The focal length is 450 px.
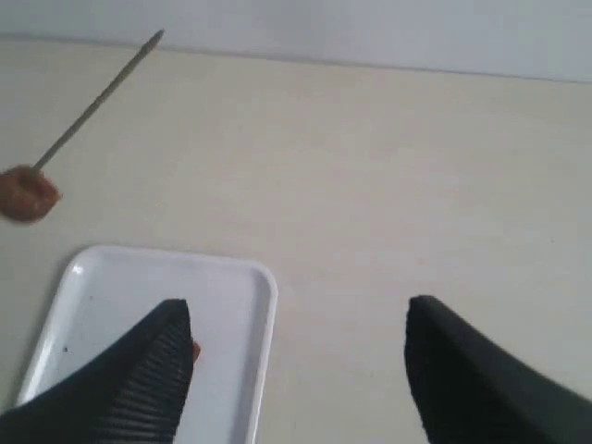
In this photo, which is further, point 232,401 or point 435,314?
point 232,401

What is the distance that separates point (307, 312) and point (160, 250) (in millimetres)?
147

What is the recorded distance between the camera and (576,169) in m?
0.408

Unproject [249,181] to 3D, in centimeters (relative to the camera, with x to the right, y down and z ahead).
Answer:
(-4.4, -2.2, 44.3)

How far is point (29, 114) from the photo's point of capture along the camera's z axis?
0.513 metres

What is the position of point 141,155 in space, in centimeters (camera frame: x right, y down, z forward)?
(-15.8, -5.0, 47.1)

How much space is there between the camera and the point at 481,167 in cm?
42.0

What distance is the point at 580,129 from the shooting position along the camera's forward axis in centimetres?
42.5

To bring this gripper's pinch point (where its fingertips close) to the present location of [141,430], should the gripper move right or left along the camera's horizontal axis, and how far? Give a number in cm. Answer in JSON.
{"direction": "left", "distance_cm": 3.0}

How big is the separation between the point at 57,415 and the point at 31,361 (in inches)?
14.97

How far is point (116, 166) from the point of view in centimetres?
46.8

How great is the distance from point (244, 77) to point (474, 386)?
1.521 feet

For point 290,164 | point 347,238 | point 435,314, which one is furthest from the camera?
point 290,164

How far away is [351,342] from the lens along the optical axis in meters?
0.367

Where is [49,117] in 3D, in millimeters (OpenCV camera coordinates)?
(-270, -96, 508)

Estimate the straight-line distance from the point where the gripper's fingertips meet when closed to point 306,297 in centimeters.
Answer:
27.1

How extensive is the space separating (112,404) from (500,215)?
1.268 feet

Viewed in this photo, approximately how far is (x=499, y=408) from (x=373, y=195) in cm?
35.5

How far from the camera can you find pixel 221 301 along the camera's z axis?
39.3 cm

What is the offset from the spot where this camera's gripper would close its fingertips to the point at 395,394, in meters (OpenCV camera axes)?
(0.075, 0.110, 0.228)

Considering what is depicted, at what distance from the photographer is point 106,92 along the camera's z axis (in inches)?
20.24

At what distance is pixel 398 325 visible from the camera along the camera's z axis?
36.9 cm

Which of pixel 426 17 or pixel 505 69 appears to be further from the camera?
pixel 505 69

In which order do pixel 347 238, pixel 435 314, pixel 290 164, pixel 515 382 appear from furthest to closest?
pixel 290 164
pixel 347 238
pixel 435 314
pixel 515 382

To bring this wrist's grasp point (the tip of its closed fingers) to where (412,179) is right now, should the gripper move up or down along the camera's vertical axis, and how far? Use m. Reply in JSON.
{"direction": "up", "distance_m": 0.056}

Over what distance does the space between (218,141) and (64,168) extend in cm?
16.2

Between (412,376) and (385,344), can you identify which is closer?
(412,376)
